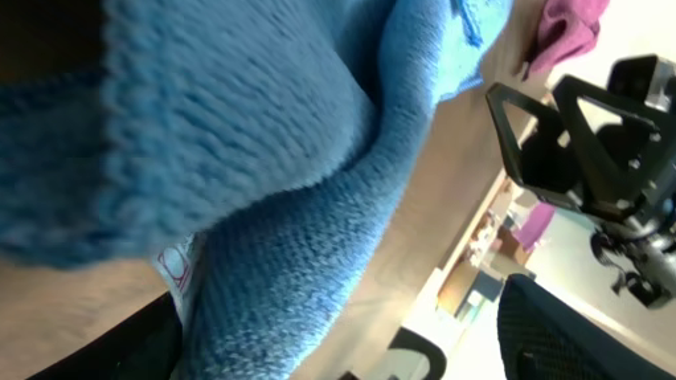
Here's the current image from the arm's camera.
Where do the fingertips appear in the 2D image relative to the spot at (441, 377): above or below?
above
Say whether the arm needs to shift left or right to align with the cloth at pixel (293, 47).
left
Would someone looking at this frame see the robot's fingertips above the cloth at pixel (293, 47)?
no
